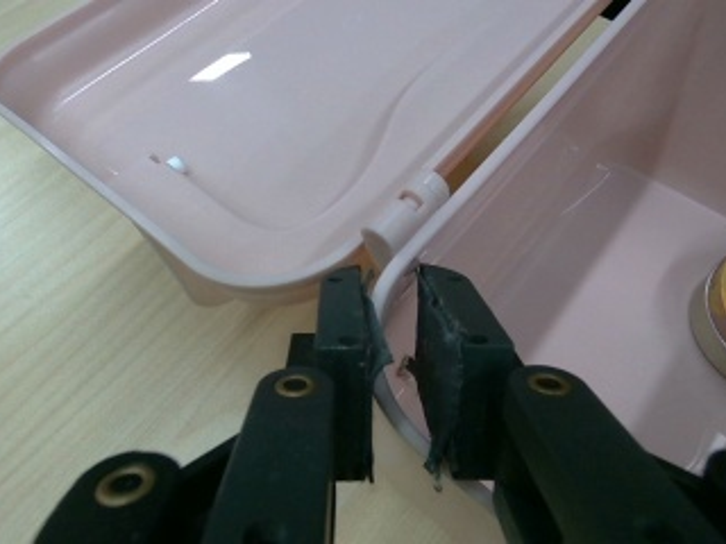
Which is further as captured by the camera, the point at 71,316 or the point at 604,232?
the point at 604,232

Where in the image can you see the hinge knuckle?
(414, 205)

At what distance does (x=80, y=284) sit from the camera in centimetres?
24.3

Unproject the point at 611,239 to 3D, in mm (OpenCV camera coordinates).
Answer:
(128, -17, 256)

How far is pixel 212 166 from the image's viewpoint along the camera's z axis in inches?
6.78

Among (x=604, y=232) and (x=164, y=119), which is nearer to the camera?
(x=164, y=119)

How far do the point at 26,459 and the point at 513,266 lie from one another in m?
0.24

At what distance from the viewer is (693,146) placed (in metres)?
0.24

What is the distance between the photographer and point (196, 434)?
210 mm

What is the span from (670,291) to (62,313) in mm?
298

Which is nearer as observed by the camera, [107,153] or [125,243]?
[107,153]

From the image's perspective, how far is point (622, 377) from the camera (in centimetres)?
22.4

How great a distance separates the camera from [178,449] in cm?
20.7

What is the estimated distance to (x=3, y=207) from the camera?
0.873 ft

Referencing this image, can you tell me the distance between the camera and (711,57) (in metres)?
0.21

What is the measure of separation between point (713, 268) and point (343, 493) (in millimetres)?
202

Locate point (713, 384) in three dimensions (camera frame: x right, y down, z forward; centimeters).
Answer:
(15.7, 5.0, 22.3)

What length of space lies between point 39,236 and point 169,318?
0.300 feet
